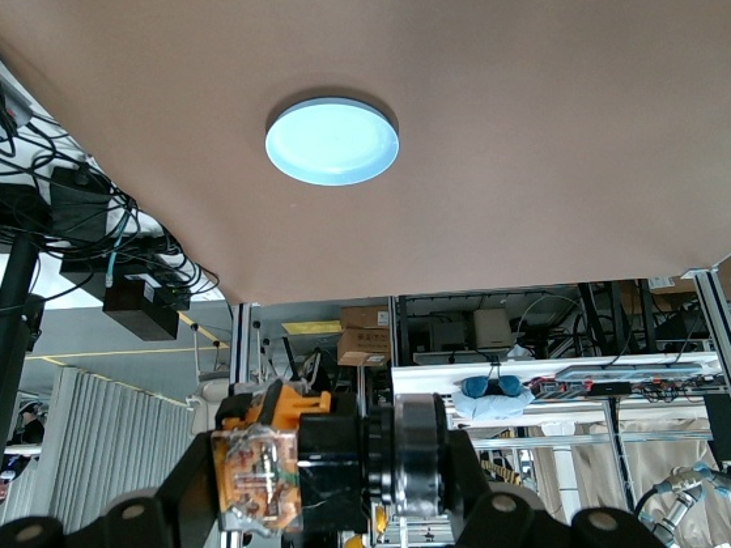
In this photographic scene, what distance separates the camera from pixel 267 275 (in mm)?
1165

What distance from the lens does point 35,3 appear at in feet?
1.63

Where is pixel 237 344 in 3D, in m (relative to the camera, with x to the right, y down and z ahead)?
(-0.334, 0.184, 1.323)

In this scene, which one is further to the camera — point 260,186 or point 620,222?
point 620,222

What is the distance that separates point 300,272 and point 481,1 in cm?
75.6

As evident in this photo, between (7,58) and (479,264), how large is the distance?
91.4 cm

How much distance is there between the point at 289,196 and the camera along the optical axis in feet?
2.81

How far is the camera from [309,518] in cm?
14.0

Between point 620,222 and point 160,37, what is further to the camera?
point 620,222

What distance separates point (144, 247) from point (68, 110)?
38.8 centimetres

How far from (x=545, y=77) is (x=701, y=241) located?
69.4cm

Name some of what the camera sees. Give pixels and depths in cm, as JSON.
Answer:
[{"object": "orange switch", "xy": [256, 475], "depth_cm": 13.9}]

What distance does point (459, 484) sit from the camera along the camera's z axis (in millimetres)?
123

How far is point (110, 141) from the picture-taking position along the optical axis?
0.70 metres

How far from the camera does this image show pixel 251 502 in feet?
0.46

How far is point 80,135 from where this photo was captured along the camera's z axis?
685mm

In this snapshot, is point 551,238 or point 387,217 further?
point 551,238

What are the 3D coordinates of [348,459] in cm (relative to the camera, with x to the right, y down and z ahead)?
(-0.5, 5.0, 13.6)
